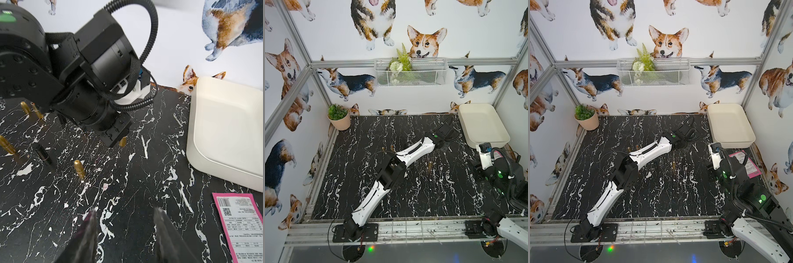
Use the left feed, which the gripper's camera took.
Input: How far do I need to slide sideways to line up with the white tray at (241, 175)?
A: left 10.9in
B: right 10.9in
Output: B
Input: how far till the fingertips are even with the pink leaflet at (246, 228)
A: 0.8in
B: 3.1in
C: 1.6in
D: 6.1in
Output: D
Input: How much does the wrist need to advance for the fingertips to be even with the black tube at (41, 154)?
A: 97.9in
B: 44.8in
C: 20.5in
D: 9.4in
Output: D
Input: the move, not forward, that aims the claw at the pink leaflet at (246, 228)?
A: left 11.0in / up 9.9in
B: right 11.0in / up 9.9in
C: left 11.0in / down 9.9in
D: right 11.0in / down 9.9in
Output: D
